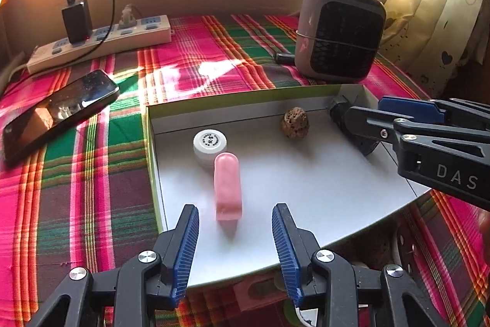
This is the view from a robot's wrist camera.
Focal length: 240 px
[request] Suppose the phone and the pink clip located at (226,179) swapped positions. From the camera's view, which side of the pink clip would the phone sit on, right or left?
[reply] right
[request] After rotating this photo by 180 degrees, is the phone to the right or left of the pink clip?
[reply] right
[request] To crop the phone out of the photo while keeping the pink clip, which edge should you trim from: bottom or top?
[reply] top
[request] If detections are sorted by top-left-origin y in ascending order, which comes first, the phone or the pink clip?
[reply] the phone
